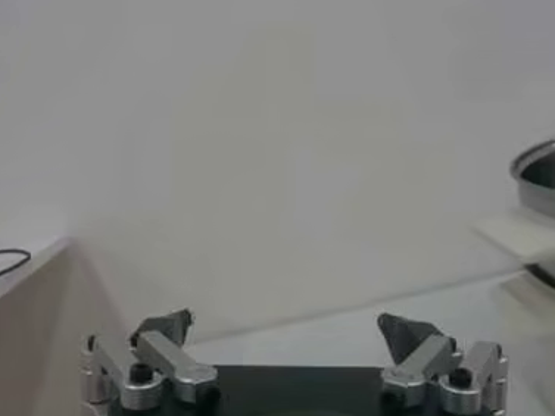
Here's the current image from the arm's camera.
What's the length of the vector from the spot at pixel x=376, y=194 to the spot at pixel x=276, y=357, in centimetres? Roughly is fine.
Just about 25cm.
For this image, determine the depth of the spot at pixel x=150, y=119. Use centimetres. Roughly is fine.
64cm from the camera.
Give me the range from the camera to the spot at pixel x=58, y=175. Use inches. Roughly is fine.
Maybe 26in.
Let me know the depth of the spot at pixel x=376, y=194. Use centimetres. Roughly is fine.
About 66cm.
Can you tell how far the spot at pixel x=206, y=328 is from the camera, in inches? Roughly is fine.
Maybe 27in.
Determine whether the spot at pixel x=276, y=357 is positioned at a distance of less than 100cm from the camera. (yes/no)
Yes
